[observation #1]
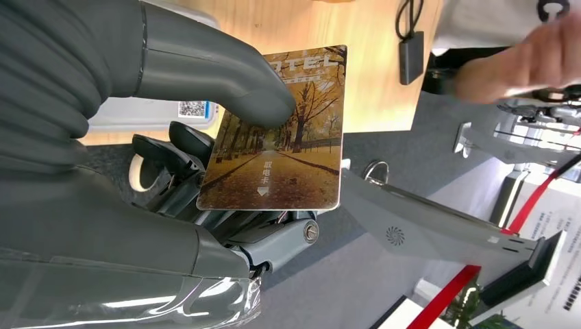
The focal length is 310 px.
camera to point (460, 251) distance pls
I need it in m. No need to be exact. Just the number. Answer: 1.2
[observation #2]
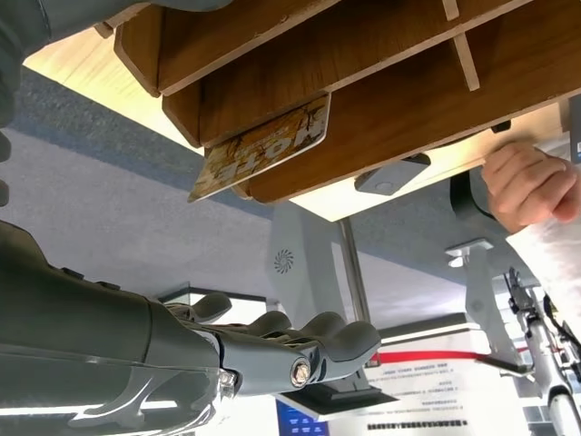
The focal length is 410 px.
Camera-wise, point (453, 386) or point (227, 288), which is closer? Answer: point (227, 288)
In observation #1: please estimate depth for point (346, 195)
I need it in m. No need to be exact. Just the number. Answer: 1.6
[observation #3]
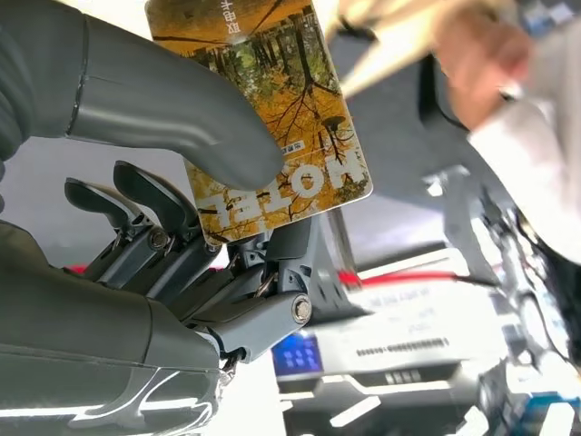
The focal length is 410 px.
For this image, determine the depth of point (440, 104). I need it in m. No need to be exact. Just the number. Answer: 1.0
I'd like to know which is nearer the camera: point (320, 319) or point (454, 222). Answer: point (320, 319)
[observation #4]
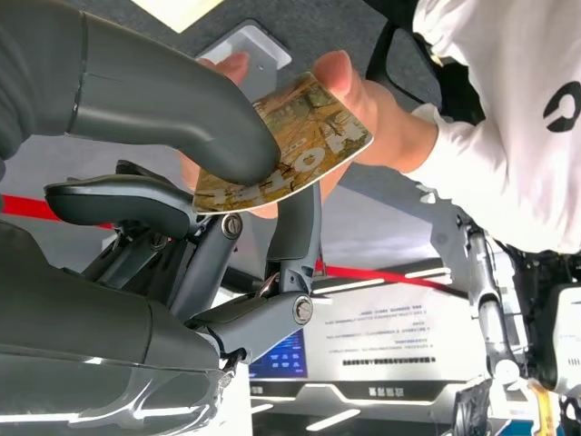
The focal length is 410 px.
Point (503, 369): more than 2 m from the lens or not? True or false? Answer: false
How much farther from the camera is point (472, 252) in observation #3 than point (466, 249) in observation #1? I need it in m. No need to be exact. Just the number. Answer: 2.3
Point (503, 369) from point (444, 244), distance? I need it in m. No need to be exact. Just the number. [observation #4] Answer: 2.0
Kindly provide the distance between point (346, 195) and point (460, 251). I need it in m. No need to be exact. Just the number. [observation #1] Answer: 0.6
